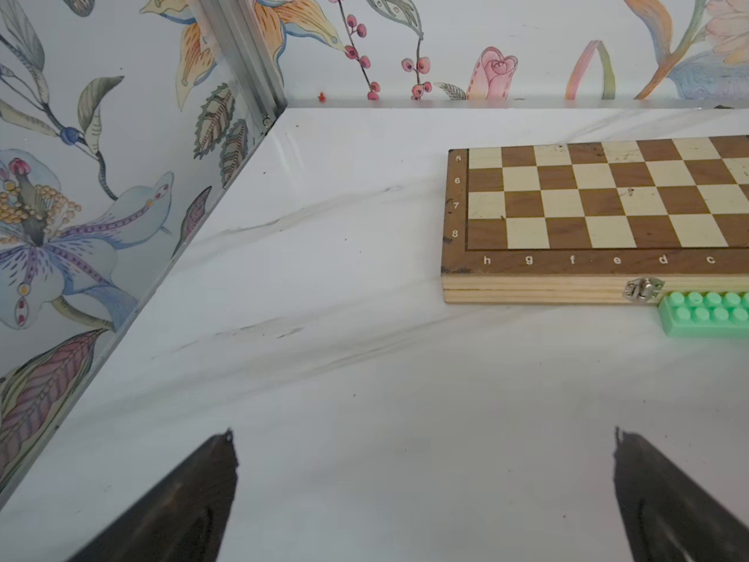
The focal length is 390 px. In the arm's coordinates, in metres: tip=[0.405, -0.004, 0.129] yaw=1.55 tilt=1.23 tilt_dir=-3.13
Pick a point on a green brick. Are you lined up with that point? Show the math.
Green brick: at (721, 314)
Where the gripper would land, going straight down: (455, 542)
Error right in the image ≈ 0.153 m
Error up in the image ≈ 0.090 m
Image right, in the arm's axes = (cos(yaw), sin(yaw)) = (cos(1.55), sin(1.55)) = (0.021, 1.000)
Image up, in the arm's axes = (-sin(yaw), cos(yaw)) = (-1.000, 0.021)
Move = error right × image right + error up × image up = 0.153 × (0.021, 1.000) + 0.090 × (-1.000, 0.021) = (-0.087, 0.155) m
Goal = tip + move = (0.405, -0.004) + (-0.087, 0.155) = (0.318, 0.151) m
Distance to move = √((-0.087)² + 0.155²) = 0.178 m
Lined up (within 0.02 m)? 0.178 ≥ 0.02, so no
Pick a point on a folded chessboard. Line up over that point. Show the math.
Folded chessboard: at (641, 199)
Where the gripper would land, going straight down: (455, 542)
Error right in the image ≈ 0.134 m
Error up in the image ≈ 0.165 m
Image right, in the arm's axes = (cos(yaw), sin(yaw)) = (cos(1.55), sin(1.55)) = (0.021, 1.000)
Image up, in the arm's axes = (-sin(yaw), cos(yaw)) = (-1.000, 0.021)
Move = error right × image right + error up × image up = 0.134 × (0.021, 1.000) + 0.165 × (-1.000, 0.021) = (-0.162, 0.137) m
Goal = tip + move = (0.405, -0.004) + (-0.162, 0.137) = (0.243, 0.133) m
Distance to move = √((-0.162)² + 0.137²) = 0.212 m
Lined up before moving (within 0.02 m)? 0.212 ≥ 0.02, so no
